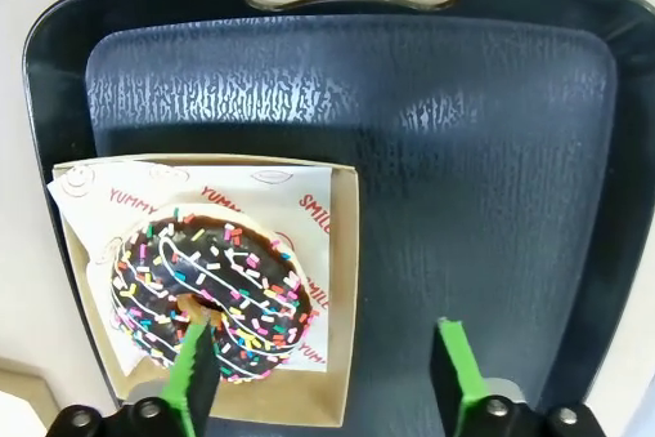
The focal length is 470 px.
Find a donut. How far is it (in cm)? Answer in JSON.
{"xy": [198, 262], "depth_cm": 18.2}
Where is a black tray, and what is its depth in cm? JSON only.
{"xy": [501, 116], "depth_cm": 19.2}
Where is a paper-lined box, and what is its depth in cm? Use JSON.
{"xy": [306, 393], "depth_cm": 23.2}
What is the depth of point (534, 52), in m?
0.179
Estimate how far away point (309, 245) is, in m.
0.187
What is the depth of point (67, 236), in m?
0.190
